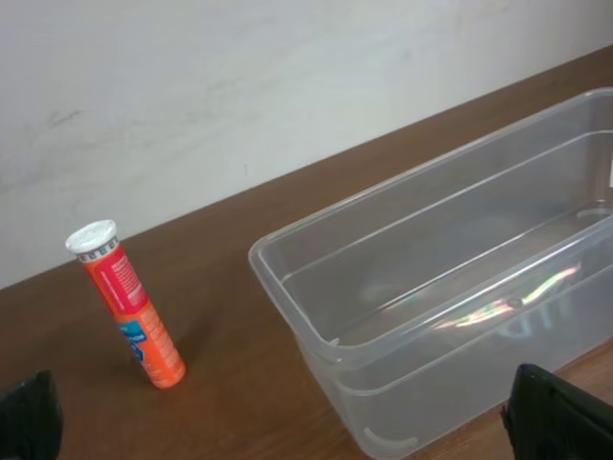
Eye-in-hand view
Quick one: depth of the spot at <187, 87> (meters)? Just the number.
0.558
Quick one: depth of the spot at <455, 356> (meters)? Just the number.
0.231
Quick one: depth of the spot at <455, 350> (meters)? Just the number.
0.228
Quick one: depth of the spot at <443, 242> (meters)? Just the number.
0.367
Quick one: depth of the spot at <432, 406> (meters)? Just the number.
0.245
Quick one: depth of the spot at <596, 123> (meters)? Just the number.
0.377
